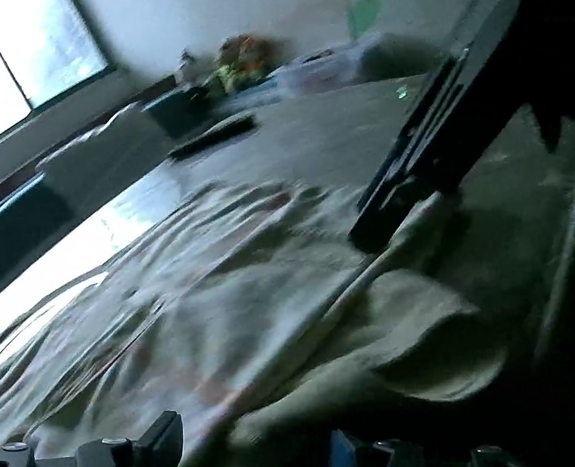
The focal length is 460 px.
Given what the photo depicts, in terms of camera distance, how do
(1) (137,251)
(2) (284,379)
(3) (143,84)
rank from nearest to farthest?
(2) (284,379), (1) (137,251), (3) (143,84)

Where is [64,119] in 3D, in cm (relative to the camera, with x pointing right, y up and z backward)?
(-138.4, 77.9, -258.1)

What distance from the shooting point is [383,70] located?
67.26 inches

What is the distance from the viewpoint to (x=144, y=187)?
71.5 cm

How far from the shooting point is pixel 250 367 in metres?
0.20

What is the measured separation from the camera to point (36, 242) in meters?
1.78

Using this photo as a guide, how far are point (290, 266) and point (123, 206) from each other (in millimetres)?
478

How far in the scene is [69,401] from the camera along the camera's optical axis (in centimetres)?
23.4

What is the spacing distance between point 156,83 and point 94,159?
950 millimetres

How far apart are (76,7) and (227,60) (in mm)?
1456

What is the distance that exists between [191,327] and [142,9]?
2.74m

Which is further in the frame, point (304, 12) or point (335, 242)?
point (304, 12)

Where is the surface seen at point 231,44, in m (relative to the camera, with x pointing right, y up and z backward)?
(-0.265, 0.981, -2.184)

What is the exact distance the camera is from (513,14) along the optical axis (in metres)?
0.13

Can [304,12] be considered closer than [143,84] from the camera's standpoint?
Yes

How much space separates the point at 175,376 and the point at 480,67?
0.646ft

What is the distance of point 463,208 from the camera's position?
0.28m

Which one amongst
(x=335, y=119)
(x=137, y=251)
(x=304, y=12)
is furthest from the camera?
(x=304, y=12)

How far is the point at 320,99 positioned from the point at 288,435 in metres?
0.65

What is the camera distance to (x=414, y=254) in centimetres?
24.2

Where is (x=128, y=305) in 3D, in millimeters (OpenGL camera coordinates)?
(-127, -55, -344)

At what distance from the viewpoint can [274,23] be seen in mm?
2025

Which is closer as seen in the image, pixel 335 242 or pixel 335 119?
pixel 335 242
